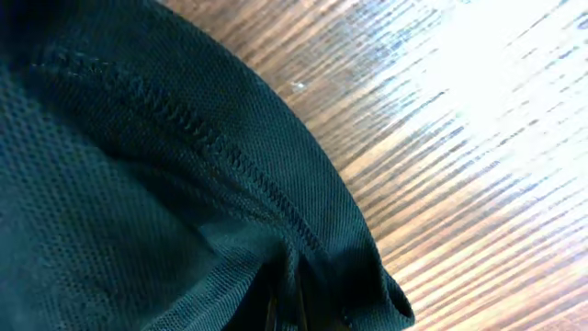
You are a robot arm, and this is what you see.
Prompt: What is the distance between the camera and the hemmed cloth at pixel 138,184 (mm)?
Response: roughly 75 mm

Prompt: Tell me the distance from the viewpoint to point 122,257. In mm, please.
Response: roughly 80 mm

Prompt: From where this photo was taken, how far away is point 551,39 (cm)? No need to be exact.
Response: roughly 7 cm

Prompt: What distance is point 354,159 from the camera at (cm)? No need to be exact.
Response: roughly 8 cm

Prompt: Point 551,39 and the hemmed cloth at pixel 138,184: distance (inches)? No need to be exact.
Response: roughly 4 in

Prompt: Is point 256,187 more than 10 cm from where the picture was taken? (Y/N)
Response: N

